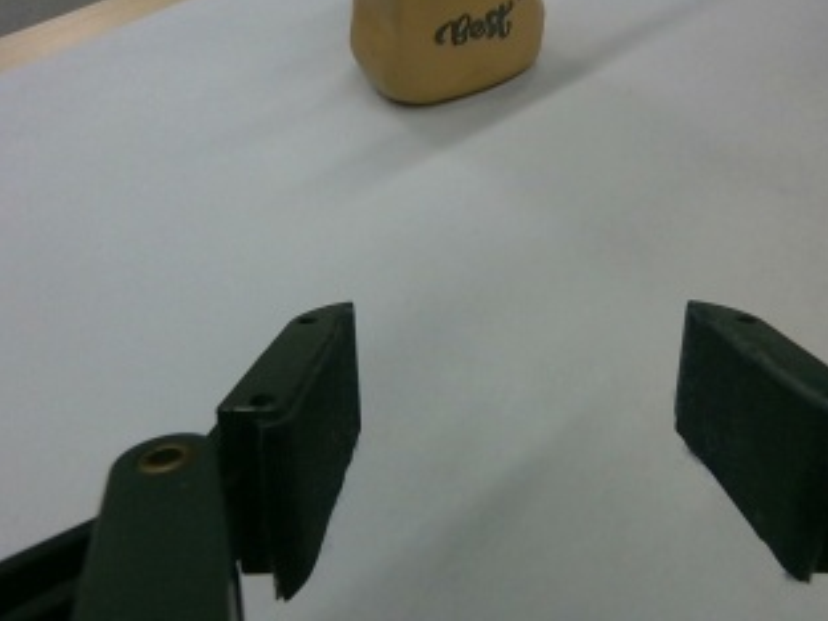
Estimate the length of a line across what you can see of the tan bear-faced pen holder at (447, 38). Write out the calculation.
Real size: about 8.0 cm
Edge pixels: (351, 43), (540, 43)
Size in pixels = 540 - 351 = 189 px
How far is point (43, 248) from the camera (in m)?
0.215
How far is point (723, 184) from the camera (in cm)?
21.0
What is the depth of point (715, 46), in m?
0.264
